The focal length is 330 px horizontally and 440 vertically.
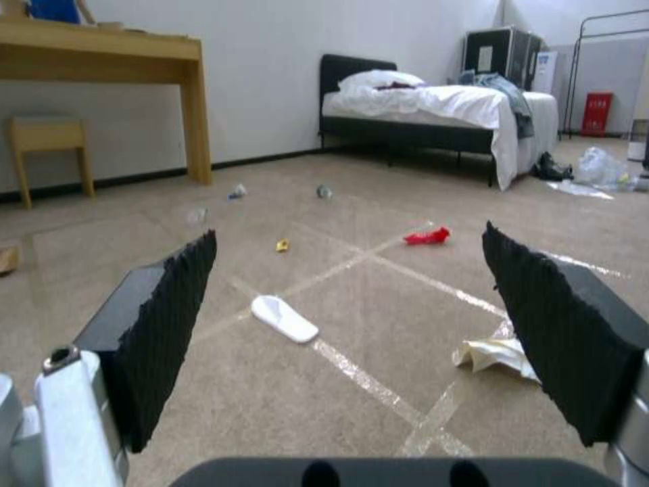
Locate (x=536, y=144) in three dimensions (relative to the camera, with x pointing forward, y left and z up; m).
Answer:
(2.940, -1.893, 0.660)

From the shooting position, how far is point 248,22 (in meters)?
3.071

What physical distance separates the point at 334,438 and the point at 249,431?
0.605ft

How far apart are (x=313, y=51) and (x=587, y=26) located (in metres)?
5.146

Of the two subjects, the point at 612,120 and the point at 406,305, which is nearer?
the point at 406,305

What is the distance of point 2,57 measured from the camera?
1912 millimetres

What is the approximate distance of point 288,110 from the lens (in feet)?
11.520

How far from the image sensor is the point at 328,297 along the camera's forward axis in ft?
3.842

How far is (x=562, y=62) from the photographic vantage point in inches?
232.48

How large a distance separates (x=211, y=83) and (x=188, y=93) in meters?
0.439

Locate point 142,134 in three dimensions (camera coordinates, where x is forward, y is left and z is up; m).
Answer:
(2.583, 1.449, 0.637)

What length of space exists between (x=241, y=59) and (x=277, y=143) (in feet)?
2.308

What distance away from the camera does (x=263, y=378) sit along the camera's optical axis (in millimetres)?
836

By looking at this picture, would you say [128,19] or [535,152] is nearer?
[128,19]

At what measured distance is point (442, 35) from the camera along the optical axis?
5.418 metres

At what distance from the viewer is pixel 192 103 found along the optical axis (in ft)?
8.202

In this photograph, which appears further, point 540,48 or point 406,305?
point 540,48

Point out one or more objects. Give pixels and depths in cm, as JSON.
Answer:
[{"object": "red wrapper", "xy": [427, 236], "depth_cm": 158.7}, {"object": "slipper", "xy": [283, 317], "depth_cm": 104.9}]
